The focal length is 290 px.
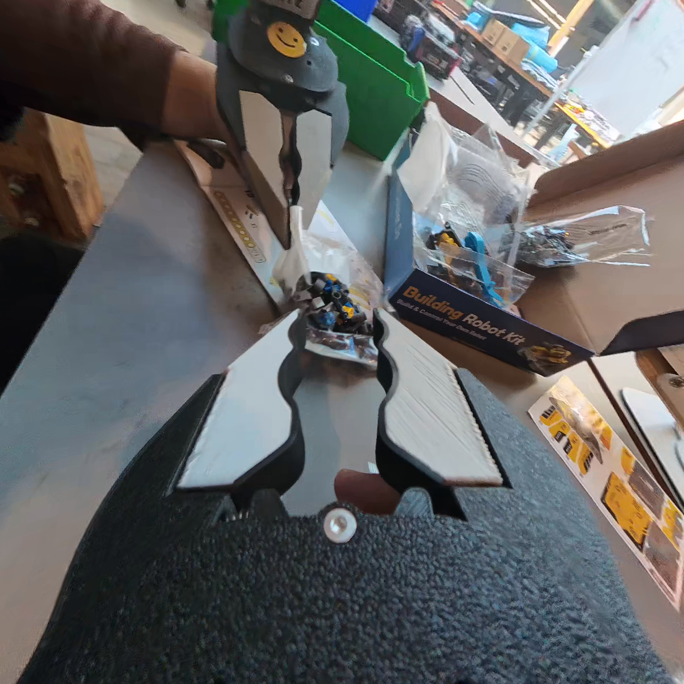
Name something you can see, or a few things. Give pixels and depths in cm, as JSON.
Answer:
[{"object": "cardboard box", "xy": [610, 296], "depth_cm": 33.5}, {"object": "green bin", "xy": [370, 88], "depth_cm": 40.0}, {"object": "blue kit box", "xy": [481, 329], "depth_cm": 28.9}]

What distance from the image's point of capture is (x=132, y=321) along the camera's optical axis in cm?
18.3

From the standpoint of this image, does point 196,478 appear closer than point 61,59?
Yes

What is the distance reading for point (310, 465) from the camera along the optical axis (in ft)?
0.60

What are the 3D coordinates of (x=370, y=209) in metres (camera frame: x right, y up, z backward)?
(0.038, 0.177, -0.384)

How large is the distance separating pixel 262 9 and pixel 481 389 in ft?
0.90

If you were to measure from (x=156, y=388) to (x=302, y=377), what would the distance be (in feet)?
0.30

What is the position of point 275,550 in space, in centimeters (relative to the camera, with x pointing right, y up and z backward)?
(-1.1, -3.5, -4.8)

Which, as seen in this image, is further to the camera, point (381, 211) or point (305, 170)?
point (381, 211)

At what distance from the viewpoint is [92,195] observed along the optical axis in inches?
35.49

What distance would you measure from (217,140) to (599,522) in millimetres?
529

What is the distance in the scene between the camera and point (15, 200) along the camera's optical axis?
2.507 feet

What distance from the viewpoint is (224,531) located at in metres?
0.05

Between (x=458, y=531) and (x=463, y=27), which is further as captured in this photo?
(x=463, y=27)

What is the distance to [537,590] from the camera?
4.4cm

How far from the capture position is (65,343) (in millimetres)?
161

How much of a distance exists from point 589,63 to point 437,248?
3226mm

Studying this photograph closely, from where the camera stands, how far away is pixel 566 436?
307mm
